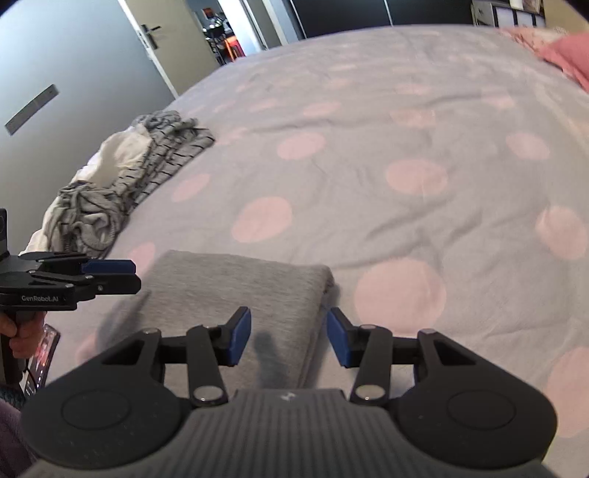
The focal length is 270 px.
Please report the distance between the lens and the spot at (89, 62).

Roughly 1.150 m

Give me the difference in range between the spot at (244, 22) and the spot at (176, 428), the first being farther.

Roughly 2.543 m

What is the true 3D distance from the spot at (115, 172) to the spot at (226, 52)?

Roughly 3.653 m

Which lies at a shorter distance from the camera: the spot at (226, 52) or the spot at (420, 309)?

The spot at (420, 309)

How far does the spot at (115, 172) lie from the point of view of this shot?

Roughly 0.591 m

